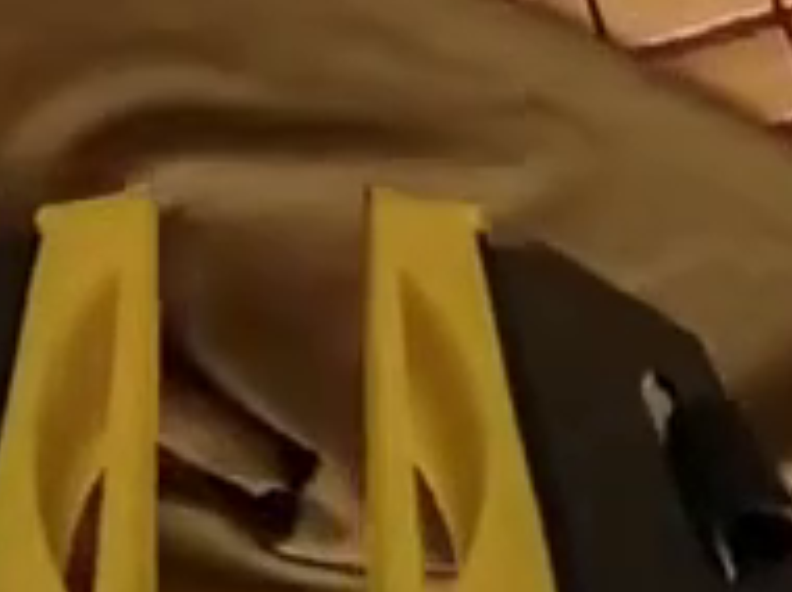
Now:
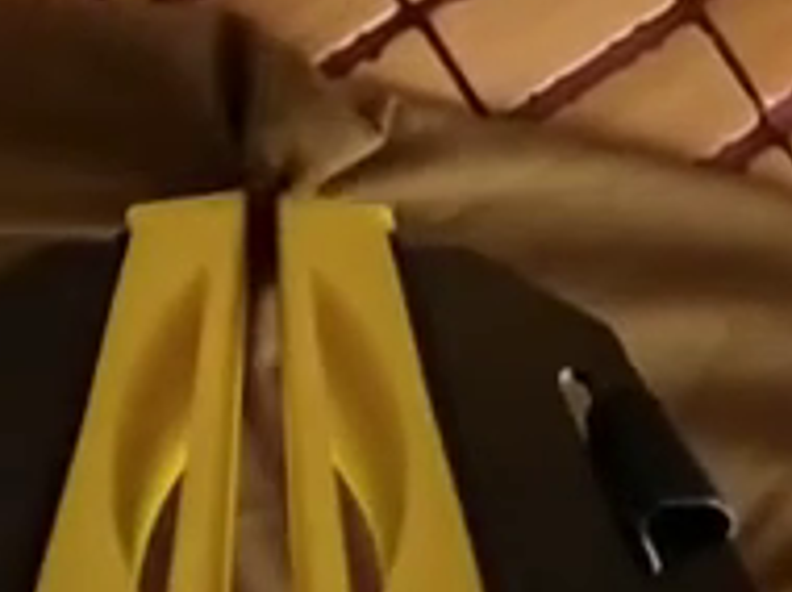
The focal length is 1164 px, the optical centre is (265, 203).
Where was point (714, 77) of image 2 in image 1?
[786, 69]
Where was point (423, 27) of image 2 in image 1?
out of view
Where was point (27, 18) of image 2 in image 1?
out of view
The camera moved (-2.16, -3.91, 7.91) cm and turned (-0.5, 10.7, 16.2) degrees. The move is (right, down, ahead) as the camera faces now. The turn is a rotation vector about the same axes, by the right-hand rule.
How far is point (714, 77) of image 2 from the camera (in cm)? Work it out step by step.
In image 1: (786, 69)
Lens distortion: too large to triangulate
Estimated depth ≈ 20.9 cm
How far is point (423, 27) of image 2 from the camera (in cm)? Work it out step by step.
In image 1: out of view, so can't triangulate
Estimated depth ≈ 21.0 cm
